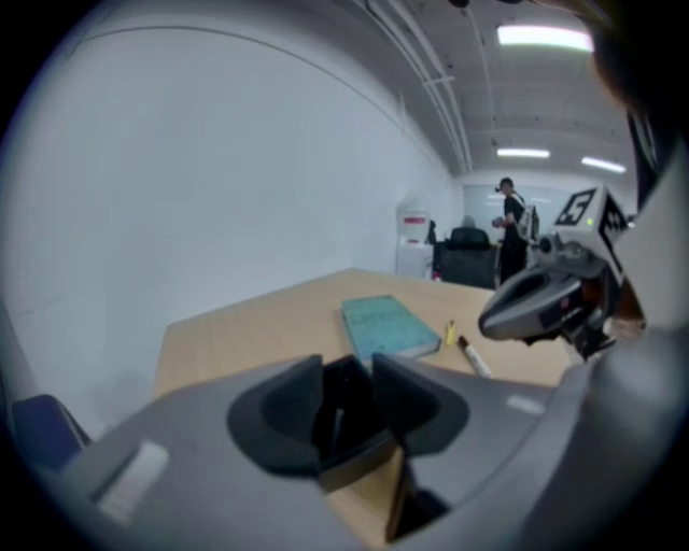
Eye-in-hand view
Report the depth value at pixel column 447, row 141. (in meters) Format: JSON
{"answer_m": 3.206}

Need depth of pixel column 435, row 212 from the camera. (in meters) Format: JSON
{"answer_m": 2.471}

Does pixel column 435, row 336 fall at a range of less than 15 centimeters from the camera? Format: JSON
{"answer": false}

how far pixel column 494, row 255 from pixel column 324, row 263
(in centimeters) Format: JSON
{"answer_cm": 123.6}

